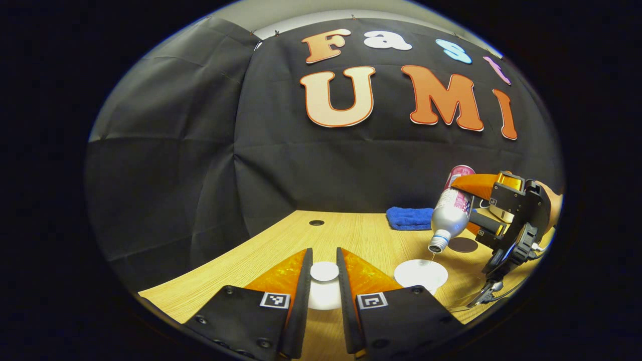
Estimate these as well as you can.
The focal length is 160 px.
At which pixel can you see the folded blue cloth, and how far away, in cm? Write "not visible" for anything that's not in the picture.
408,218, 48.0 cm
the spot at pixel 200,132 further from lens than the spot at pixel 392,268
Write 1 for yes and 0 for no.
1
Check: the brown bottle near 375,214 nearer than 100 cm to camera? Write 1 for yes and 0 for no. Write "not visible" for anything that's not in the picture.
not visible
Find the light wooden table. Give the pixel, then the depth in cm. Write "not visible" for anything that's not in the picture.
350,235, 45.5 cm
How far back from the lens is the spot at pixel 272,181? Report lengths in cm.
It's roughly 69.4 cm from the lens.
